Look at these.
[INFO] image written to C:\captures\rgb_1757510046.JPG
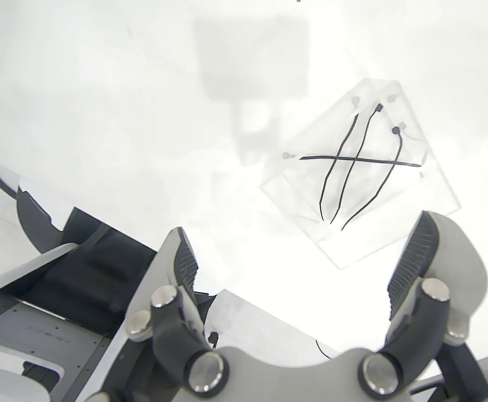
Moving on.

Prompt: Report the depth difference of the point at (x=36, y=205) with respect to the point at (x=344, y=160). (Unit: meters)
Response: 0.554 meters.

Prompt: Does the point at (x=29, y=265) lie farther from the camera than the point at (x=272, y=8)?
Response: Yep.

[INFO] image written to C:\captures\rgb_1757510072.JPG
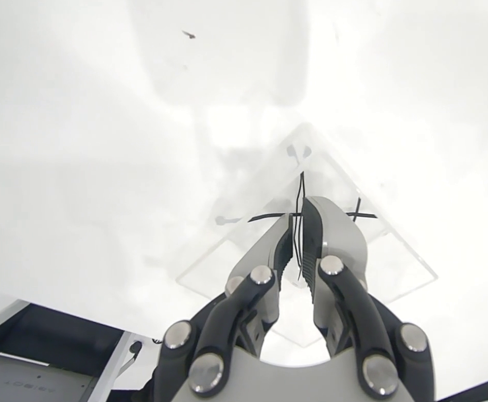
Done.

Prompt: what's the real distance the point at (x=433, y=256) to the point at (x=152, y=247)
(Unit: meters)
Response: 0.199 meters.

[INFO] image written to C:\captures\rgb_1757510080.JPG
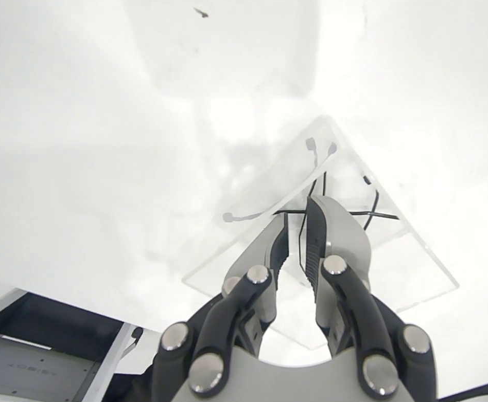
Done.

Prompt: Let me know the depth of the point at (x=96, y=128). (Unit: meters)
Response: 0.128 meters.

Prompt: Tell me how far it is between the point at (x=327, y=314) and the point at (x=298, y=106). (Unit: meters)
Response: 0.089 meters.

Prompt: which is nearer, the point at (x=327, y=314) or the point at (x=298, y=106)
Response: The point at (x=327, y=314).

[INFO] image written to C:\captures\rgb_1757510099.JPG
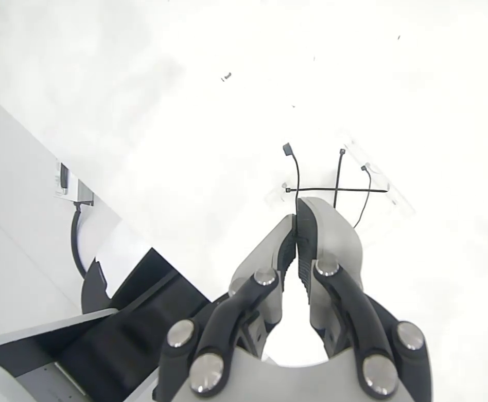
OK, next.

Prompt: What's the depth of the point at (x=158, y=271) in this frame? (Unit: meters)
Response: 0.718 meters.

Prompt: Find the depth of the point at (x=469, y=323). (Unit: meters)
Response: 0.173 meters.

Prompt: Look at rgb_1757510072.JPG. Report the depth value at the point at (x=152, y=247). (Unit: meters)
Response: 0.172 meters.

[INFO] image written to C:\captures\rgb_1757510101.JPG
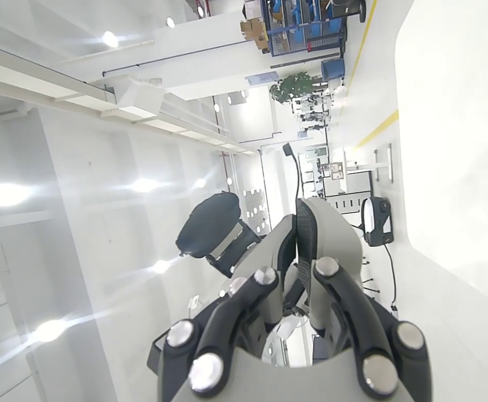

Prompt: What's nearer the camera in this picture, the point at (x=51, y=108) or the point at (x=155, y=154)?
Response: The point at (x=51, y=108).

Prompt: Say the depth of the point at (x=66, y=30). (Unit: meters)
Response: 4.519 meters.

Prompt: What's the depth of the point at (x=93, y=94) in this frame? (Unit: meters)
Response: 4.381 meters.

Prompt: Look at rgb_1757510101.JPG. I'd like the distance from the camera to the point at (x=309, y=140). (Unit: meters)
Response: 6.976 meters.

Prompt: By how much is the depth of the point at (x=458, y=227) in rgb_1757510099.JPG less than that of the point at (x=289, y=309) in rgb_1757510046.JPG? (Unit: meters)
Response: 0.085 meters.

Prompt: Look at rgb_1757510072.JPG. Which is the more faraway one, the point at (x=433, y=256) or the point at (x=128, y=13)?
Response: The point at (x=433, y=256).

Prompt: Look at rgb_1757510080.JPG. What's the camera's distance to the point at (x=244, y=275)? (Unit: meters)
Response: 0.088 meters.

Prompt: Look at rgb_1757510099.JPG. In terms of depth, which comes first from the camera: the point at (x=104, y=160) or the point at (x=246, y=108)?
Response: The point at (x=246, y=108).

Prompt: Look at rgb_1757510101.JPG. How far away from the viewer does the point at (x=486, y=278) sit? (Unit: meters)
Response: 0.282 meters.

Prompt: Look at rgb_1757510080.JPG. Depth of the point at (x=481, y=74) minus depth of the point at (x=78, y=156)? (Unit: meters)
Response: -0.061 meters.

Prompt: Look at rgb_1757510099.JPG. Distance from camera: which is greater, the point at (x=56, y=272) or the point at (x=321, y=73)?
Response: The point at (x=56, y=272).

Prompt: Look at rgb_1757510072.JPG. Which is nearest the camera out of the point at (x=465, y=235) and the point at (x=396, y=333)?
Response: The point at (x=396, y=333).

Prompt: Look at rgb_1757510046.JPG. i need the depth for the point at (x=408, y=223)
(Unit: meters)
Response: 0.174 meters.

